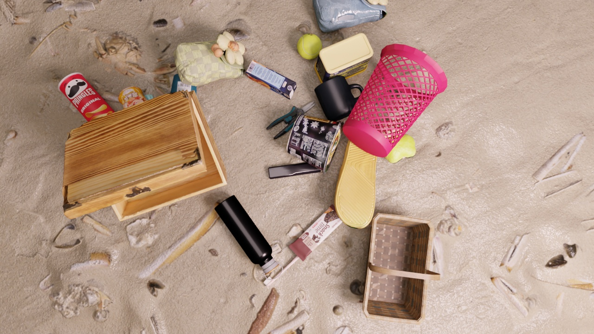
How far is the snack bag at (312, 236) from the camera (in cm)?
108.7
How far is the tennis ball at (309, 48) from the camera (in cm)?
111.7
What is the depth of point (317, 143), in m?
1.010
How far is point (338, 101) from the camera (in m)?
1.056
